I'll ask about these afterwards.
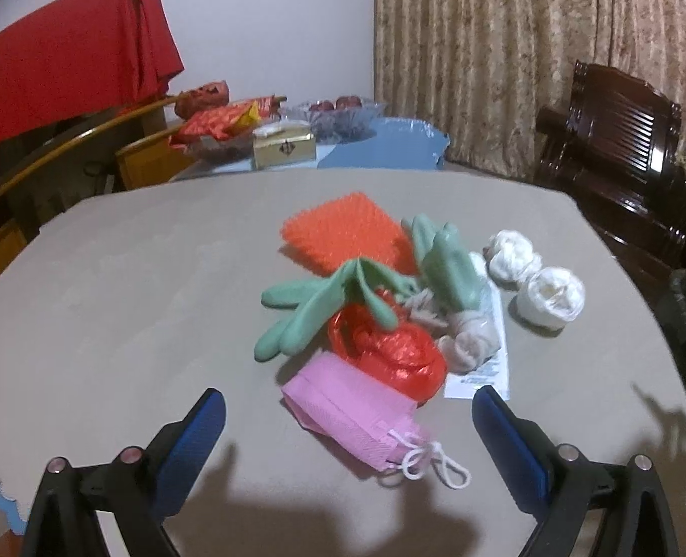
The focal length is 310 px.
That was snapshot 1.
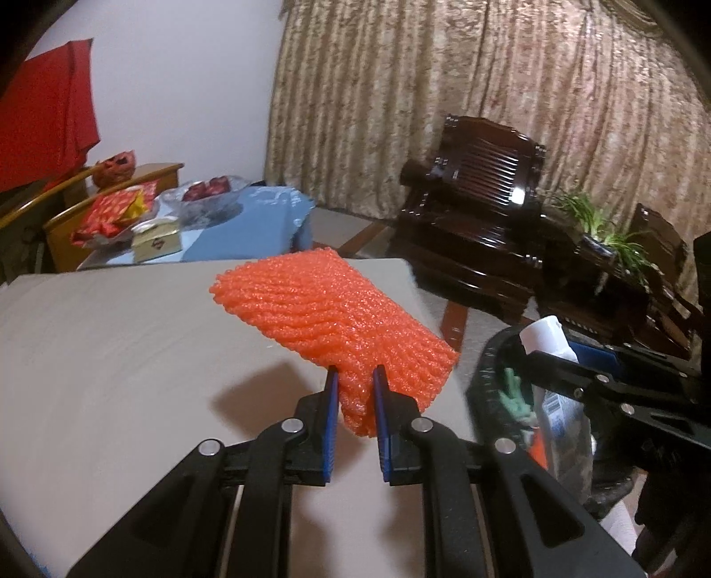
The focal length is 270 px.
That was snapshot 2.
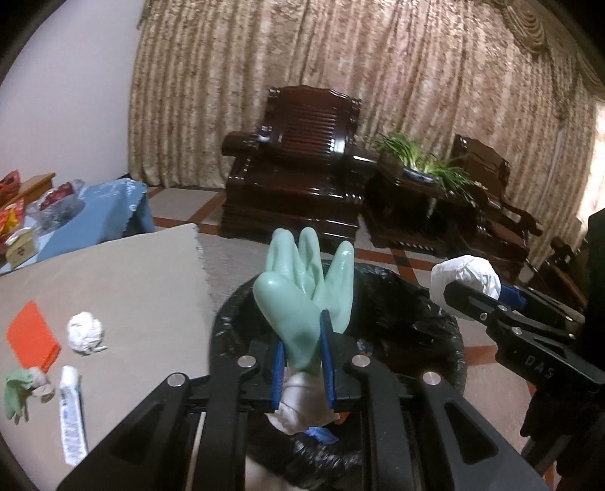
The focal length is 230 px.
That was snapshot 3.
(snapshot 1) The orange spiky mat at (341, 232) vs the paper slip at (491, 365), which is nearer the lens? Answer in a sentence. Of the orange spiky mat at (341, 232) and the paper slip at (491, 365), the camera is closer to the paper slip.
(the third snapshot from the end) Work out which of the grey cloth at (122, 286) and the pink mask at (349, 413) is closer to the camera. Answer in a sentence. Between the pink mask at (349, 413) and the grey cloth at (122, 286), the nearer to the camera turns out to be the pink mask.
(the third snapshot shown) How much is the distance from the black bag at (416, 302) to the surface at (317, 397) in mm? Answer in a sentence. Between the black bag at (416, 302) and the surface at (317, 397), the distance is 305 mm.
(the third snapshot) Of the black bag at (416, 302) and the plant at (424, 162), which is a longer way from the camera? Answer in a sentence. Of the pair the black bag at (416, 302) and the plant at (424, 162), the one farther out is the plant.
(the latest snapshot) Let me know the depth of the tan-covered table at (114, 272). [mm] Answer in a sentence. From the lens, the tan-covered table at (114, 272) is about 330 mm away.
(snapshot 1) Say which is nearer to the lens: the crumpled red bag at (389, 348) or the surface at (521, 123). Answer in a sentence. From the camera's viewpoint, the closer of the crumpled red bag at (389, 348) and the surface at (521, 123) is the crumpled red bag at (389, 348).
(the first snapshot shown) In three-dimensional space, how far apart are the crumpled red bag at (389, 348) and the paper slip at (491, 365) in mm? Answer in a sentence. The distance separating the crumpled red bag at (389, 348) and the paper slip at (491, 365) is roughly 84 mm.
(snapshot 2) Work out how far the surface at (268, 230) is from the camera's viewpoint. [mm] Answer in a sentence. The camera sees the surface at (268, 230) at a depth of 631 mm.
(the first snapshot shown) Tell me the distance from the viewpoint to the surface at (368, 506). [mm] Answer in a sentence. Measured from the camera, the surface at (368, 506) is 131 mm away.
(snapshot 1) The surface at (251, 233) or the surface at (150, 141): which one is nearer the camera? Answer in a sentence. The surface at (251, 233) and the surface at (150, 141) differ in depth, and the closer of them is the surface at (251, 233).
